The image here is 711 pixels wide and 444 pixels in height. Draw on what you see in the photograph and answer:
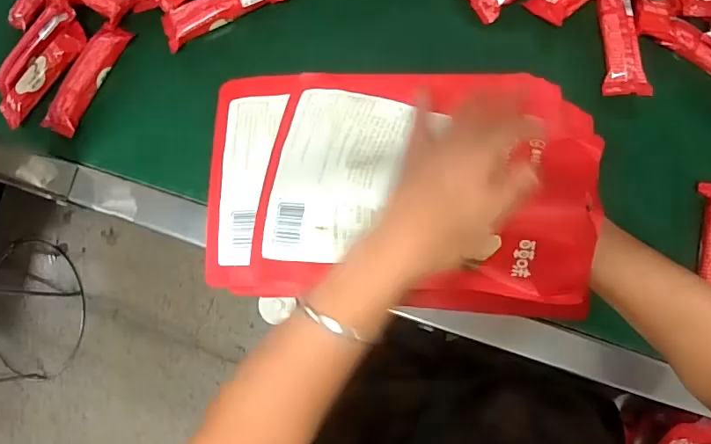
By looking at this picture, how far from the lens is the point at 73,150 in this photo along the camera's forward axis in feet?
1.78

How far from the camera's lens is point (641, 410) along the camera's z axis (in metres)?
0.61

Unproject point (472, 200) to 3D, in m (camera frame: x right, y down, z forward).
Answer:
(0.076, -0.014, 0.347)

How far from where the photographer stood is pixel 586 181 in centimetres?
40.5

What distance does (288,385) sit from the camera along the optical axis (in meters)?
0.34

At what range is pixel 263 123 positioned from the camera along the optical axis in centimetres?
50.1

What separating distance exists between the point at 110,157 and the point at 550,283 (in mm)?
451

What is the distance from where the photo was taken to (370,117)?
462mm

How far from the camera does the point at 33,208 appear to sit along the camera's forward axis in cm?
120.3

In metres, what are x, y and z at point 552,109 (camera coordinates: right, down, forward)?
(0.179, -0.108, 0.472)

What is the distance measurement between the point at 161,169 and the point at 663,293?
0.47m

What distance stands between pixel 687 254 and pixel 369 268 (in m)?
0.34

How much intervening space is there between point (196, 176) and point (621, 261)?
395 millimetres

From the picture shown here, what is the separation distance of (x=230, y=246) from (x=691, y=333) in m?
0.39

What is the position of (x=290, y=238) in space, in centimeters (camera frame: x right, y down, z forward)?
(-5.5, 1.3, 45.7)

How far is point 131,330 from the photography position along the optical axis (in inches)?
45.43

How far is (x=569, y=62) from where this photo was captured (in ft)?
1.67
